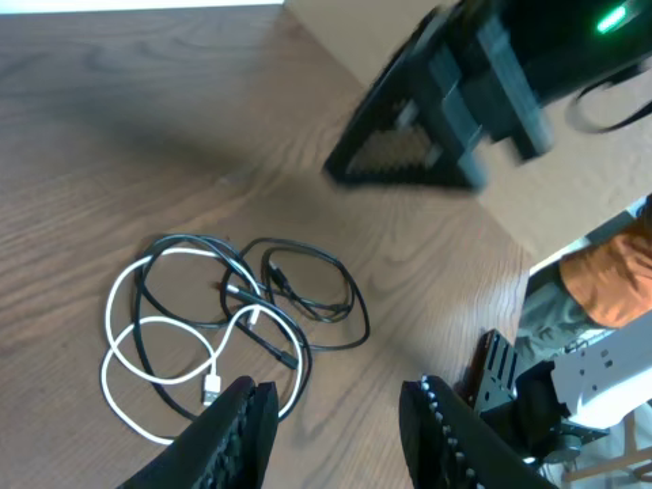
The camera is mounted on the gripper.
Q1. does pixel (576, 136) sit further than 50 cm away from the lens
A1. yes

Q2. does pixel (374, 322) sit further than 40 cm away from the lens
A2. yes

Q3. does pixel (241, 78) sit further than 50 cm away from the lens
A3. yes

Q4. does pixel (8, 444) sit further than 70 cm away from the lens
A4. no

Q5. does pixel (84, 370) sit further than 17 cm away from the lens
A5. yes

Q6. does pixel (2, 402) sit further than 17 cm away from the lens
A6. yes

